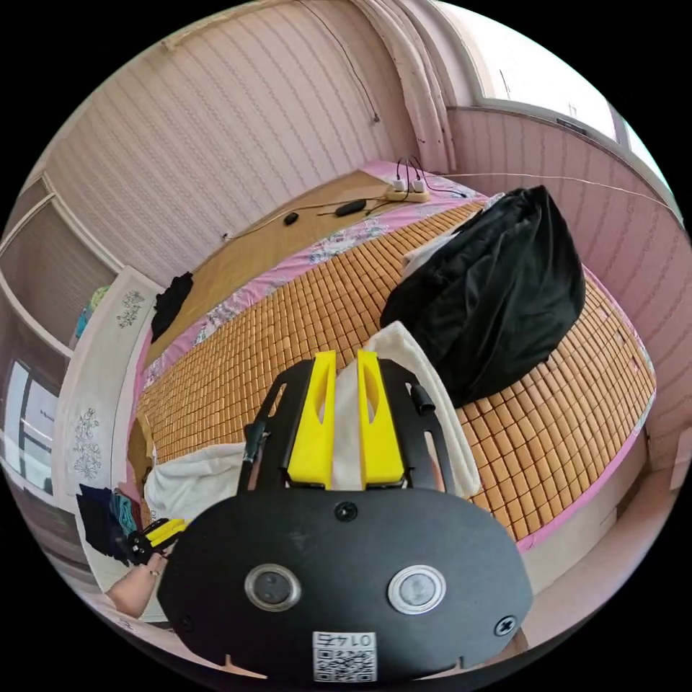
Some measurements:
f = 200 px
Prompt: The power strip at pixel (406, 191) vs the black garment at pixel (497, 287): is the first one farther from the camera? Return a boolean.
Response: true

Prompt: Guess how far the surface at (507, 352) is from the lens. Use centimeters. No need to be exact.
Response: 25 cm

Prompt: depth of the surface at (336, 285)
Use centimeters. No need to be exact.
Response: 60 cm

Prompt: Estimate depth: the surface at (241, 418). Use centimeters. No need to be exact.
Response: 50 cm

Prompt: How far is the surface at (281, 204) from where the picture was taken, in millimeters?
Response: 1340 mm

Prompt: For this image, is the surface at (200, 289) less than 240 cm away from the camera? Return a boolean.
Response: true

